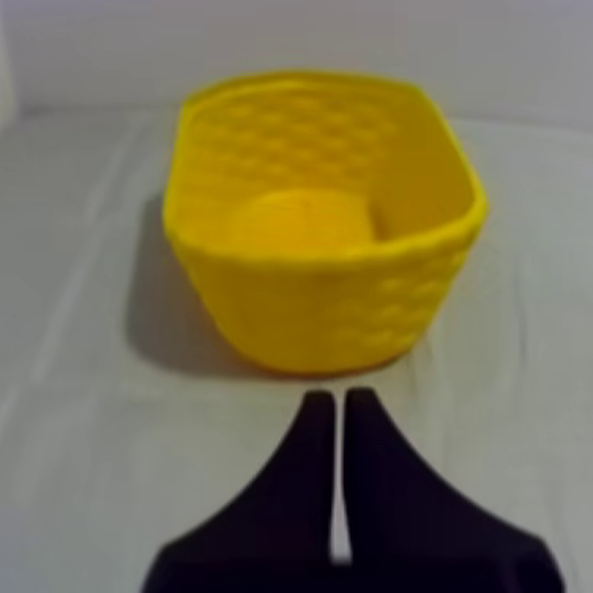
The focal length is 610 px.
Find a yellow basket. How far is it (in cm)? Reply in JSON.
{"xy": [336, 134], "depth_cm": 50.3}
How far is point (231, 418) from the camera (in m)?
0.379
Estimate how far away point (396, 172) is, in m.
0.497
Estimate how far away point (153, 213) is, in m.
0.539
